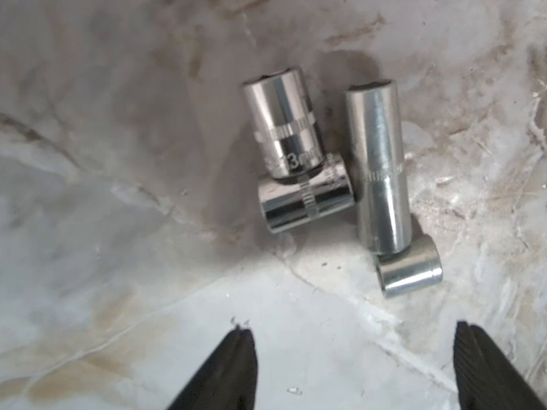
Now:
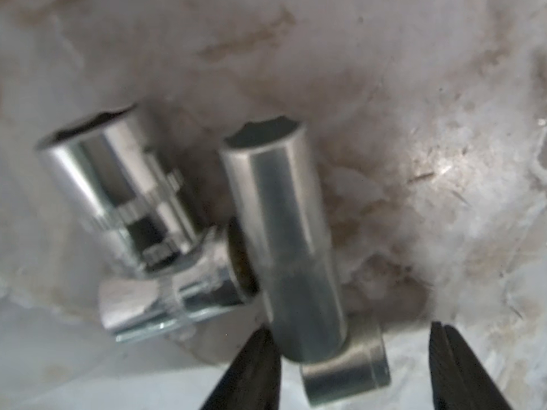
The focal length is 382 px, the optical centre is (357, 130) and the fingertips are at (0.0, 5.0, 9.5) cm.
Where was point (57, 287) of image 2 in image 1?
[205, 207]
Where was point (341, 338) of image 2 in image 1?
[407, 242]
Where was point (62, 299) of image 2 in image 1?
[206, 218]
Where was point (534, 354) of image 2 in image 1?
[539, 282]
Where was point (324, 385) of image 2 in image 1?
[396, 275]
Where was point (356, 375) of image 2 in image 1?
[418, 269]
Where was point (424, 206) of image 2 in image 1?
[459, 153]
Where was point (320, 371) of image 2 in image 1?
[392, 267]
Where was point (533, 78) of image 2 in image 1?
[528, 64]
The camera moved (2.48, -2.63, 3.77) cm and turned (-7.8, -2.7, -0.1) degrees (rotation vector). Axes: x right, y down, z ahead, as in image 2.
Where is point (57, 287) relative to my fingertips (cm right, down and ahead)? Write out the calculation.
Match in image 1: (205, 207)
Lens distortion: small
Without the rotation = (205, 207) rotated by (7.8, 2.7, 0.1) degrees = (228, 153)
Shift in x = 228 - 57 = 171 px
Pixels from centre = 228 - 357 = -129 px
Depth = (focal length × move right - pixels from centre × move ahead) / shift = (382 × 2.48 - (-129) × 3.77) / 171 = (947.36 - (-486.33)) / 171 = 1433.69 / 171 = 8.4 cm
Right of the camera ≈ -6.6 cm
Down from the camera ≈ 3.2 cm
Offset = (right, down, depth) - fingertips = (-6.6, 3.2, 8.4) - (0.0, 5.0, 9.5) = (-6.6, -1.8, -1.1) cm
Between the fingers? no
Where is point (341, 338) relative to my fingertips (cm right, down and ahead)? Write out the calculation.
Match in image 1: (407, 242)
Lens distortion: small
Without the rotation = (407, 242) rotated by (7.8, 2.7, 0.1) degrees = (424, 188)
Shift in y = 188 - 338 = -150 px
Pixels from centre = 188 - 130 = 58 px
Depth = (focal length × move down - pixels from centre × move ahead) / shift = (382 × (-2.63) - 58 × 3.77) / (-150) = (-1004.66 - 218.66) / (-150) = -1223.32 / (-150) = 8.2 cm
Right of the camera ≈ -0.3 cm
Down from the camera ≈ 4.1 cm
Offset = (right, down, depth) - fingertips = (-0.3, 4.1, 8.2) - (0.0, 5.0, 9.5) = (-0.3, -0.9, -1.3) cm
Between the fingers? maybe
